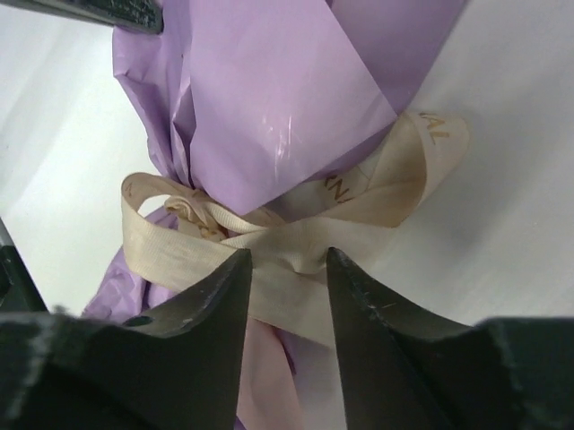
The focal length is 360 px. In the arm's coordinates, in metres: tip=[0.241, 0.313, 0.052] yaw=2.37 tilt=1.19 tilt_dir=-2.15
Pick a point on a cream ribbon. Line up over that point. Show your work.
Cream ribbon: pixel (296, 246)
Spot straight below the gripper: (286, 257)
Offset right in the picture: about 0.006 m
Offset up in the picture: about 0.003 m
Picture right, in the arm's axes = (cos(yaw), sin(yaw)) = (cos(2.37), sin(2.37)) = (-0.717, 0.697)
Picture up, in the arm's axes = (-sin(yaw), cos(yaw)) = (-0.697, -0.717)
Move = offset right * picture right + offset up * picture up = 0.006 * (-0.717, 0.697) + 0.003 * (-0.697, -0.717) = (-0.006, 0.002) m
Goal = tip + move = (0.241, 0.313) + (-0.006, 0.002) = (0.235, 0.315) m
Distance to move = sqrt((-0.006)^2 + 0.002^2) = 0.006 m
Lined up to begin with (within 0.02 m)? 0.006 < 0.02, so yes
